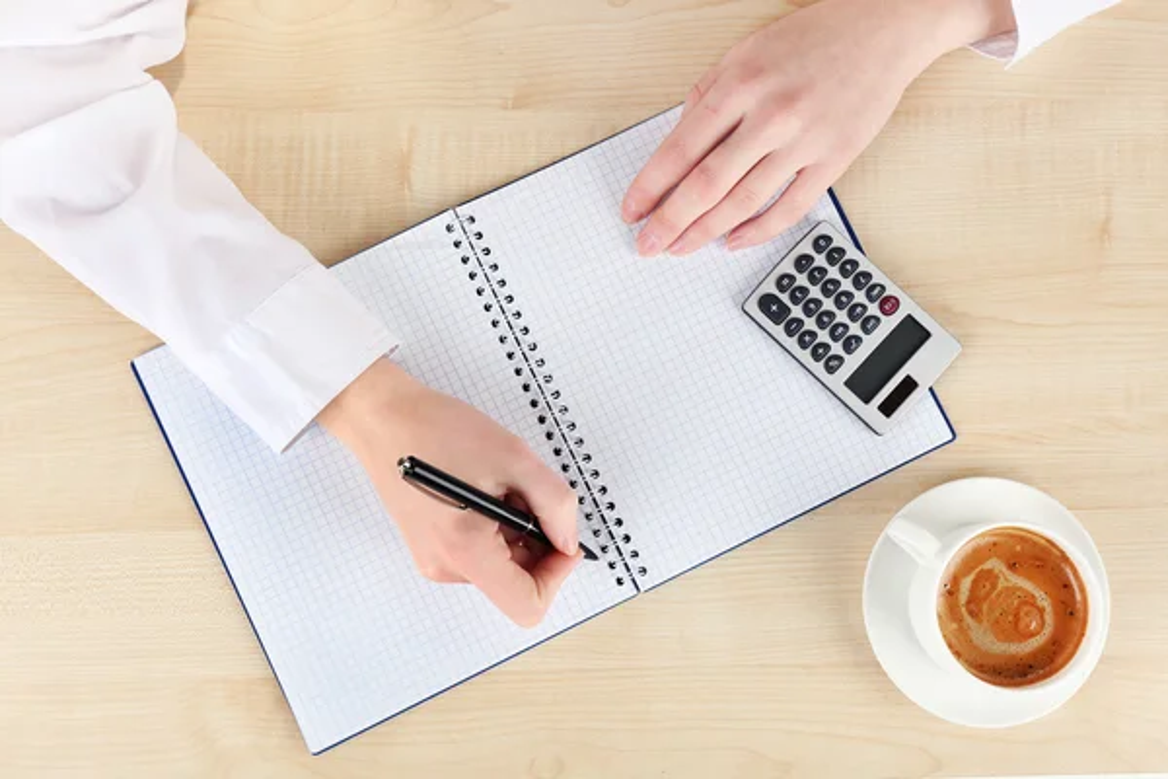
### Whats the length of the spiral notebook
Approx. 13.4 inches.

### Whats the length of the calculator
Approx. 3.7 inches.

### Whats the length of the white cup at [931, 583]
Approx. 4.3 inches.

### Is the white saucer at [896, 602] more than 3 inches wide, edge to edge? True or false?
True.

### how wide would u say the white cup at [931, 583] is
Approx. 3.0 inches.

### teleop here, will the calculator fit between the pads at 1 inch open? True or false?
False.

